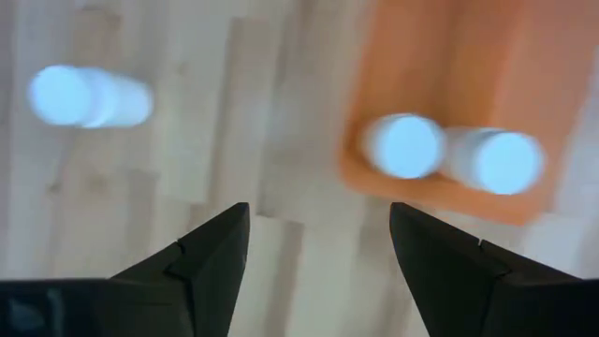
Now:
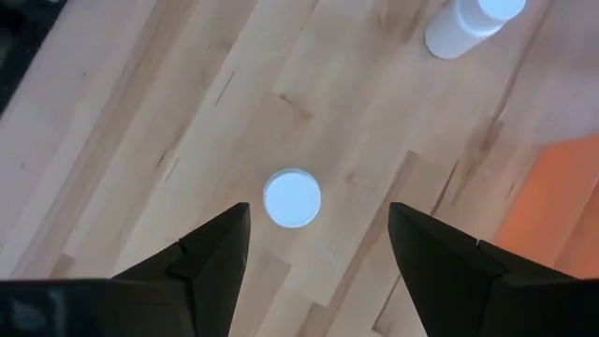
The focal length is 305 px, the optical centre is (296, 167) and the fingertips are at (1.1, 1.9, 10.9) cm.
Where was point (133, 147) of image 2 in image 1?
out of view
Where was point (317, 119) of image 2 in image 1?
[128, 20]
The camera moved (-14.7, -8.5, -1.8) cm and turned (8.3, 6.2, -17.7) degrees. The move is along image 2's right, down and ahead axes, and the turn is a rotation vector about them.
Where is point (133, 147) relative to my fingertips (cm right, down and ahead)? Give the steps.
Match in image 1: out of view, so can't triangulate
Depth ≈ 26.7 cm
Right of the camera = (x - centre x) × depth / focal length = (133 - 296) × 26.7 / 305 = -14.3 cm
Down from the camera = (y - centre y) × depth / focal length = (147 - 167) × 26.7 / 305 = -1.8 cm
Offset = (right, down, depth) - fingertips = (-14.3, -1.8, 26.7) - (1.1, 1.9, 10.9) = (-15.4, -3.7, 15.8) cm
If I closed now, would that point be between the fingertips? no
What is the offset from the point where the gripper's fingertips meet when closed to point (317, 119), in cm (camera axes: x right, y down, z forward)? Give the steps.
Match in image 1: (128, 20)
Lens distortion: small
Without the rotation = (128, 20) rotated by (-8.3, -6.2, 17.7) degrees = (143, 17)
Shift in x = 143 - 317 = -174 px
Pixels from centre = 143 - 296 = -153 px
Depth = (focal length × move right - pixels from centre × move ahead) / shift = (305 × (-14.7) - (-153) × (-1.8)) / (-174) = (-4483.5 - 275.4) / (-174) = -4758.9 / (-174) = 27.3 cm
Right of the camera = (x - centre x) × depth / focal length = (317 - 296) × 27.3 / 305 = 1.9 cm
Down from the camera = (y - centre y) × depth / focal length = (119 - 167) × 27.3 / 305 = -4.3 cm
Offset = (right, down, depth) - fingertips = (1.9, -4.3, 27.3) - (1.1, 1.9, 10.9) = (0.8, -6.2, 16.4) cm
If I closed now, would that point be between the fingertips? no
